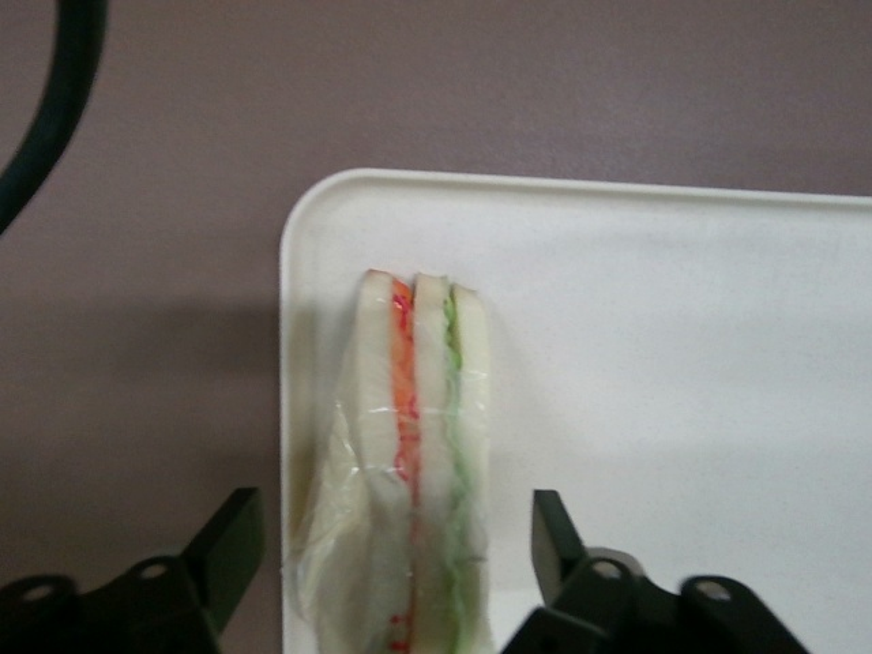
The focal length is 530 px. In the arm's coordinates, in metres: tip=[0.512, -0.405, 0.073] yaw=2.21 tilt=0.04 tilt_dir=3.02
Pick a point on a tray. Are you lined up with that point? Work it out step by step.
Tray: at (683, 330)
Spot straight below the gripper: (401, 486)
Error right in the picture ≈ 0.122 m
Error up in the picture ≈ 0.043 m
Picture right, in the arm's axes = (cos(yaw), sin(yaw)) = (cos(2.21), sin(2.21)) = (-0.597, 0.803)
Picture up, in the arm's axes = (-sin(yaw), cos(yaw)) = (-0.803, -0.597)
Move = error right * picture right + error up * picture up = 0.122 * (-0.597, 0.803) + 0.043 * (-0.803, -0.597) = (-0.107, 0.072) m
Target = tip + move = (0.512, -0.405) + (-0.107, 0.072) = (0.405, -0.333) m
Length of the move = sqrt((-0.107)^2 + 0.072^2) = 0.129 m
Lined up (within 0.02 m)? 0.129 >= 0.02, so no
